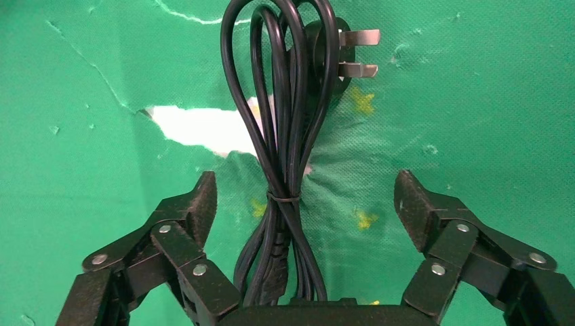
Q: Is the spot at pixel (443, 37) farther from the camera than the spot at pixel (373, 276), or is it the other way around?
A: spot at pixel (373, 276)
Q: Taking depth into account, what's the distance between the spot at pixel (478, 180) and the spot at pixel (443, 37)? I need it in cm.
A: 8.5
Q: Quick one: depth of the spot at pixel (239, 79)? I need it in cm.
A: 17.7
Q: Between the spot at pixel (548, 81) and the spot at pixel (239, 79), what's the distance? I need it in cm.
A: 17.0
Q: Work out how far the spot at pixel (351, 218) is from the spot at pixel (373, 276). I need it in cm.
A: 4.5
